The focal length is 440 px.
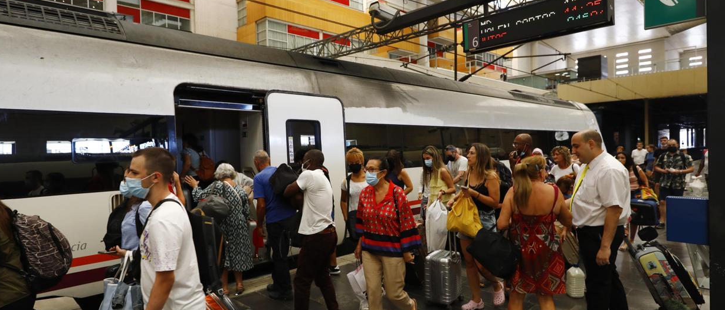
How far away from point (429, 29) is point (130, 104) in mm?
6382

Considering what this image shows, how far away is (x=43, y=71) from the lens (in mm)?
3831

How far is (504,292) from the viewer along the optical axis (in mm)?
4883

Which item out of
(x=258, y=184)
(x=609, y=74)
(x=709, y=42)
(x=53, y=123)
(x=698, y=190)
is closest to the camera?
(x=709, y=42)

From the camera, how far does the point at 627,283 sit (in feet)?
16.9

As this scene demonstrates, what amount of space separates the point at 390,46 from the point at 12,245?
19552 mm

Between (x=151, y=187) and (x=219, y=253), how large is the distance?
58cm

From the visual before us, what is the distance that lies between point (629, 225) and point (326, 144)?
4.86 metres

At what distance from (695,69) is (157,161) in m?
28.6

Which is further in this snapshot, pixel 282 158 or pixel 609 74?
pixel 609 74

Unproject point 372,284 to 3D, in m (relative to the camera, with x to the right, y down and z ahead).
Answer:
(0.09, 1.10, 3.71)

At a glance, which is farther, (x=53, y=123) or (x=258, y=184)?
(x=258, y=184)

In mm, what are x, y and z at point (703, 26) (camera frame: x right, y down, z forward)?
(24359, -9212, 31090)

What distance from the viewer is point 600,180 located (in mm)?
3452

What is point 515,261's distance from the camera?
11.6ft

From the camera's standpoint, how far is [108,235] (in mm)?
3495

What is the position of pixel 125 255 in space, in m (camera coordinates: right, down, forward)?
(-1.39, 0.59, 2.56)

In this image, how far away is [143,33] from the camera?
4.76 meters

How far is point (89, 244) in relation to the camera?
4.01 metres

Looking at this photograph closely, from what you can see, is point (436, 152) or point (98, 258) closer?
point (98, 258)

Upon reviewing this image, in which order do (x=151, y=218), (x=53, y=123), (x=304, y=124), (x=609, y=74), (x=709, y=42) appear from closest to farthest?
(x=151, y=218), (x=709, y=42), (x=53, y=123), (x=304, y=124), (x=609, y=74)

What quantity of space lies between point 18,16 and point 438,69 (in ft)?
66.5

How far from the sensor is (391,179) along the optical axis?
5654mm
